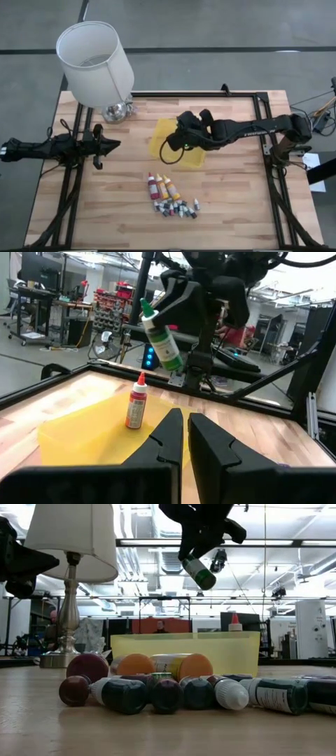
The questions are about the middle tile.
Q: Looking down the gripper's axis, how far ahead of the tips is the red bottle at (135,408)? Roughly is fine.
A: 33 centimeters
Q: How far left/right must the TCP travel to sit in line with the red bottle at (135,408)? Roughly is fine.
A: left: 8 centimeters
